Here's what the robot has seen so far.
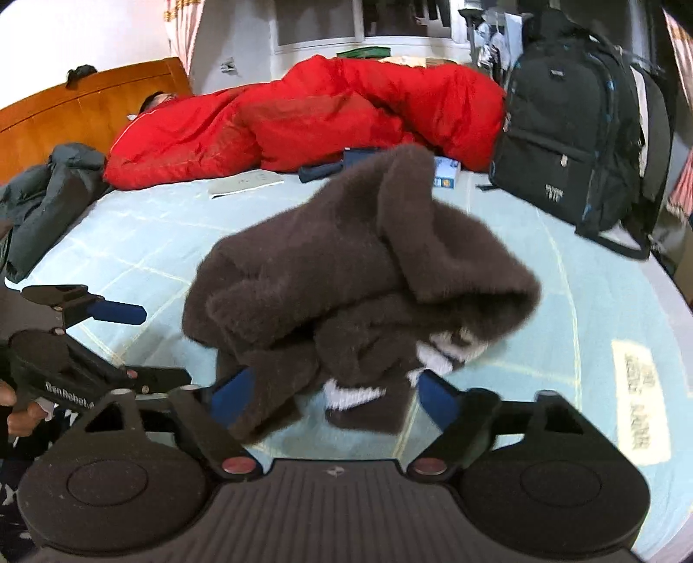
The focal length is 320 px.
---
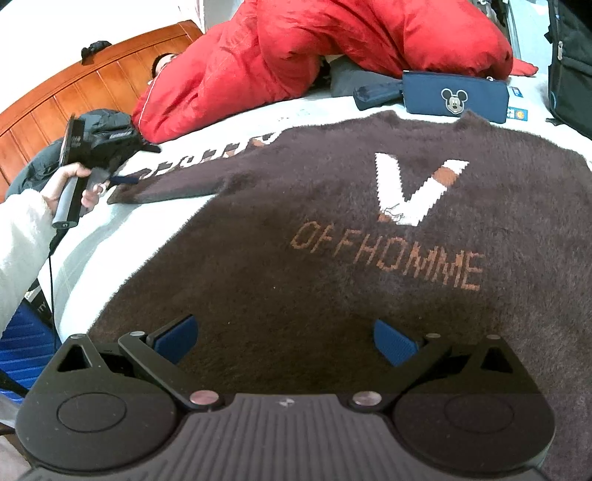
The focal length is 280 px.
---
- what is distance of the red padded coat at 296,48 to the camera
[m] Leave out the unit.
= 0.465
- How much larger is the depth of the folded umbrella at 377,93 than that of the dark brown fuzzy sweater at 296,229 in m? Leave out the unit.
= 0.220
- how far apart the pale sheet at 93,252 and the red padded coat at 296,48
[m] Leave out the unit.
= 0.553
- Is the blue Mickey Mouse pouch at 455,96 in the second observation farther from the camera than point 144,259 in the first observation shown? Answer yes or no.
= no
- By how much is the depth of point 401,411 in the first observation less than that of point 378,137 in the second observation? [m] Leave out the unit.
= 0.092
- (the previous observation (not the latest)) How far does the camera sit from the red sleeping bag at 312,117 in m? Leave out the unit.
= 0.633
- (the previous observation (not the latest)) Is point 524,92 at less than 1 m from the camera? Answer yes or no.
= yes
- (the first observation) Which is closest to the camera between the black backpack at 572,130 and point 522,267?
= point 522,267
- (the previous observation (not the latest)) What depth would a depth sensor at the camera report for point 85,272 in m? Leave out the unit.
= 0.459
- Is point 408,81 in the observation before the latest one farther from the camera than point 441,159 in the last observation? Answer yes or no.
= yes
